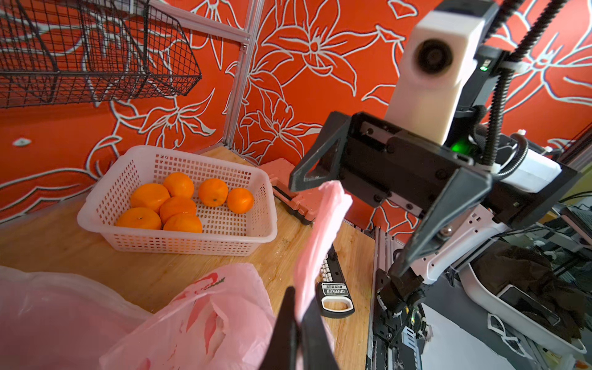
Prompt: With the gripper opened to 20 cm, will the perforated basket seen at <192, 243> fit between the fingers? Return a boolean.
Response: false

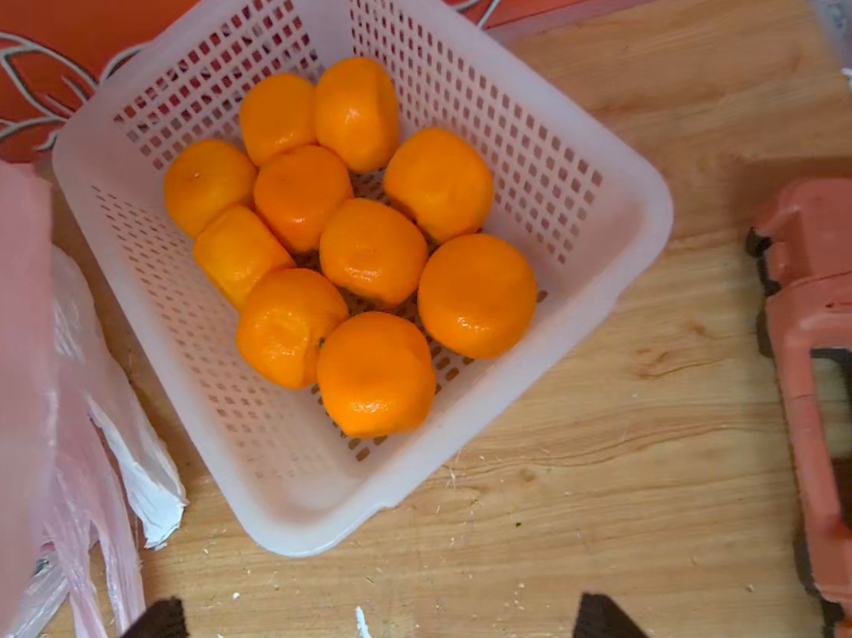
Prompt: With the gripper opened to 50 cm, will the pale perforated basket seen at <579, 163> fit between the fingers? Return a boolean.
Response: true

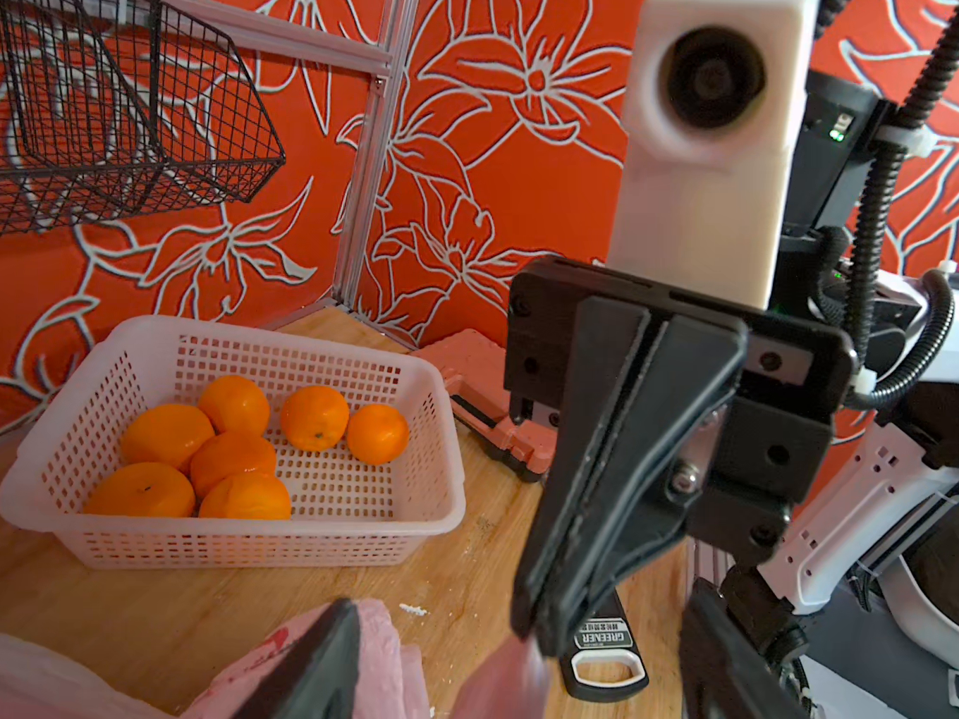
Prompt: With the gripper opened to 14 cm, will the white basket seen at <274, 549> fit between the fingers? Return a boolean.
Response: false

